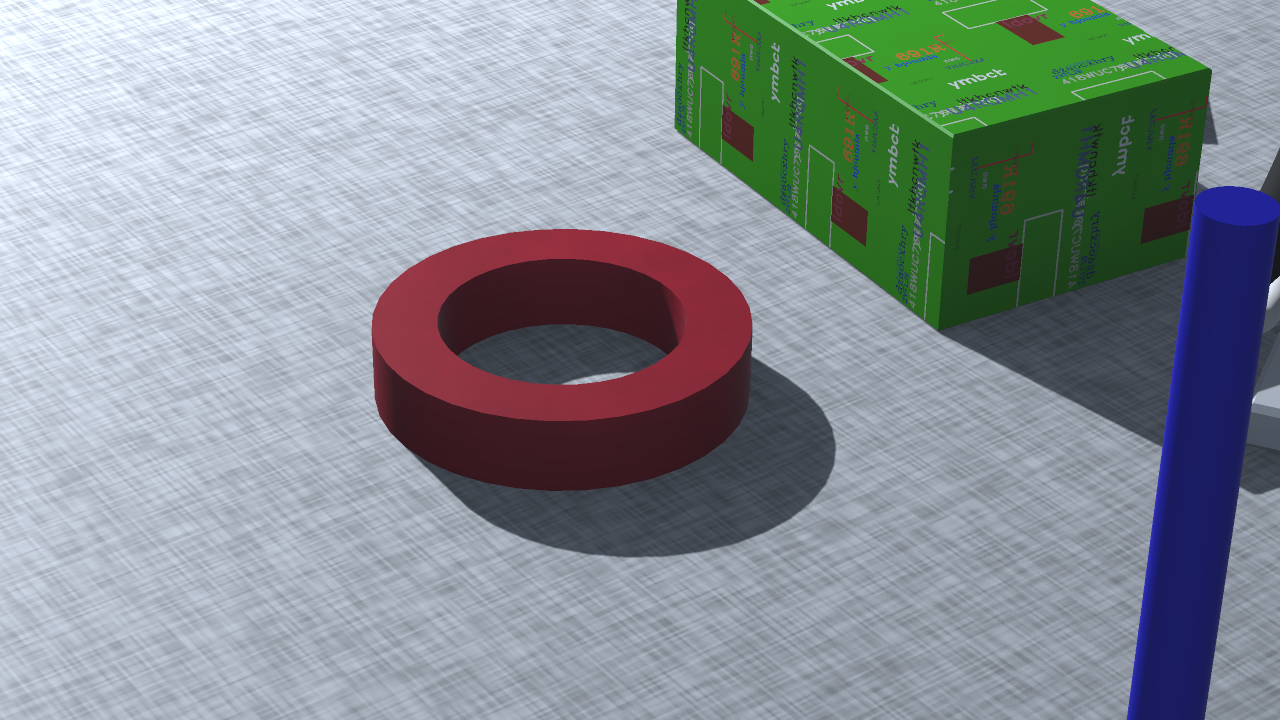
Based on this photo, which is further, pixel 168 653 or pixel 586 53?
pixel 586 53

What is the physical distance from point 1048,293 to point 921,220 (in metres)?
0.056

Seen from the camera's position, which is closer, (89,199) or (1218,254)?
(1218,254)

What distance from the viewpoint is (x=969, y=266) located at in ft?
2.815

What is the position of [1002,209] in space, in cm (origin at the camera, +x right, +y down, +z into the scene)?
(11.5, -4.8, 85.4)

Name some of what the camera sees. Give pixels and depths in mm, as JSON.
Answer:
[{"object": "box", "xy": [953, 138], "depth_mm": 829}]

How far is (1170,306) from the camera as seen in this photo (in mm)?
881

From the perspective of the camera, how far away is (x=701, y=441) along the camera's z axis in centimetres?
79.7

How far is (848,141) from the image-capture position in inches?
34.77

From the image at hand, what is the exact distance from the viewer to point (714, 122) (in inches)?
37.77

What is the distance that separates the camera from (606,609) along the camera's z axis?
0.736 m

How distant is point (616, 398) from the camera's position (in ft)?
2.570

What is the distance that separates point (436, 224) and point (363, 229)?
0.082 ft

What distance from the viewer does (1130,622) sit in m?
0.733

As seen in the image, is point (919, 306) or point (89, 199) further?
point (89, 199)

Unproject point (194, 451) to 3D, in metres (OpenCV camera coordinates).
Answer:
(-0.132, 0.027, 0.801)

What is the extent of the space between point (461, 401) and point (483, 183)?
0.185 metres

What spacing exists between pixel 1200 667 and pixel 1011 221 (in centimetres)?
32.3
